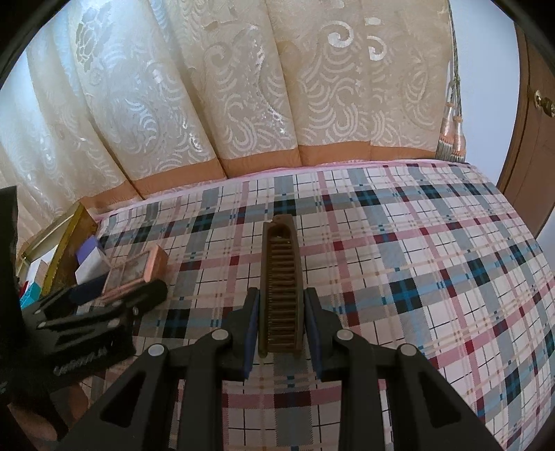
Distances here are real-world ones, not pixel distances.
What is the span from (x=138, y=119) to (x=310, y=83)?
0.644 feet

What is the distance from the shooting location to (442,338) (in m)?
0.101

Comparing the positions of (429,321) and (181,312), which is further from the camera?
(181,312)

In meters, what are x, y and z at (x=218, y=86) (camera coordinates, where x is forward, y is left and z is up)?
(0.174, 0.065, 0.158)

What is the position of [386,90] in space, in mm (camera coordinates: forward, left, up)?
(170, -117, 163)

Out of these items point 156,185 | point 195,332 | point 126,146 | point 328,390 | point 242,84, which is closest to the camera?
point 328,390

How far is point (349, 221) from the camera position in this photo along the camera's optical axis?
0.602ft

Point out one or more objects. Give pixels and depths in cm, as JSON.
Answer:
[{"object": "curtain", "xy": [208, 87], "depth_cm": 17.3}, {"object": "brown comb", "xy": [279, 288], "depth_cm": 12.1}]

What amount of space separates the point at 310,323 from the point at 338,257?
3.10 inches

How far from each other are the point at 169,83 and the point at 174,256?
0.182m

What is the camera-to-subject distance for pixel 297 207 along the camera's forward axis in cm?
20.5

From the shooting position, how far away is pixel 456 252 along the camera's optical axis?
0.461ft

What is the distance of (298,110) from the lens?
7.82 inches

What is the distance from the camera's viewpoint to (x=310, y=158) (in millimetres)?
246

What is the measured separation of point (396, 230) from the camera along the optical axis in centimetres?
16.8

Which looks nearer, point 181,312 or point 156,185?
point 181,312

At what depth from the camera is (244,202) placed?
22.2cm

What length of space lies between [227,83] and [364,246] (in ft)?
0.676
